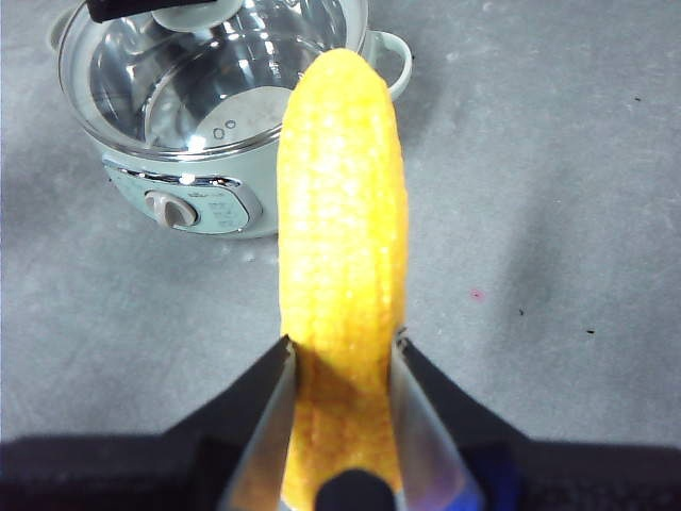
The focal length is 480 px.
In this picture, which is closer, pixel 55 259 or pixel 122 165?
pixel 122 165

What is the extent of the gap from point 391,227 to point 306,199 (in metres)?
0.022

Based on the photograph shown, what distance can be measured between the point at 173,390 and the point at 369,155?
33.7 cm

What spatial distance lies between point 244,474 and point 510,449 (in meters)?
0.043

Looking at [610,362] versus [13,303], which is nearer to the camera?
[610,362]

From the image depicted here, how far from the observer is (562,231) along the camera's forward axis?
1.349 ft

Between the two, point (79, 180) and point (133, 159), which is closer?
point (133, 159)

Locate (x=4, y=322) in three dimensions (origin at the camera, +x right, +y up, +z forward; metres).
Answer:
(-0.305, -0.060, 0.426)

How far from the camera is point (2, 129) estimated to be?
0.522 m

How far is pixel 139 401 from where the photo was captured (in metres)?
0.387

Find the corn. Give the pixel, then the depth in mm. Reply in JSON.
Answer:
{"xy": [343, 203], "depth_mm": 116}

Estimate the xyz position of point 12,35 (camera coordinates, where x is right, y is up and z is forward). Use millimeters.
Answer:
(-415, 269, 588)

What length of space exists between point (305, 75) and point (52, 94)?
539 millimetres

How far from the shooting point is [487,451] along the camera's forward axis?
6.9 centimetres

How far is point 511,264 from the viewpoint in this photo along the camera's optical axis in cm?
40.4

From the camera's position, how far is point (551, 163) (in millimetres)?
440

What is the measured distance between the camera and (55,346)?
41.2cm

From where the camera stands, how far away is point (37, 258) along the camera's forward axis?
0.450 m
